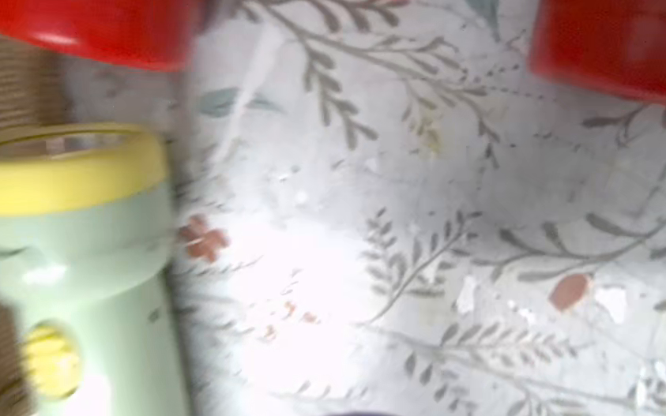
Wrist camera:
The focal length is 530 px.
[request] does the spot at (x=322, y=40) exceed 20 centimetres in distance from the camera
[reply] No.
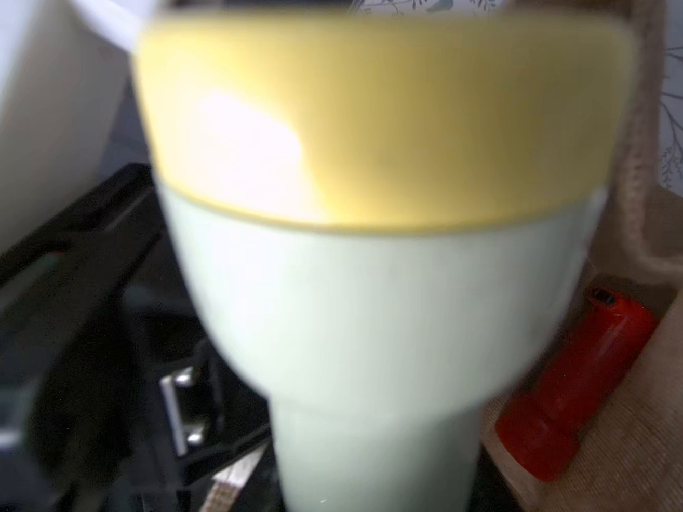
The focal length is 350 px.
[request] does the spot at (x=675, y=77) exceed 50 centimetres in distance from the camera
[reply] No.
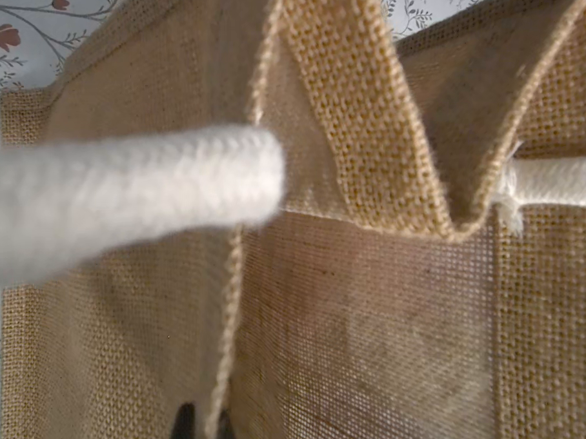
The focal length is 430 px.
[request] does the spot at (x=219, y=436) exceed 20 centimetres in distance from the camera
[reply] No.
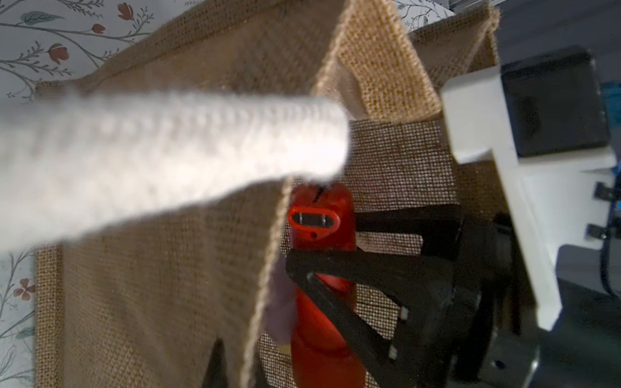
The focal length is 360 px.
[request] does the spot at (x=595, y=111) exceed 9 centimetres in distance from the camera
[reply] Yes.
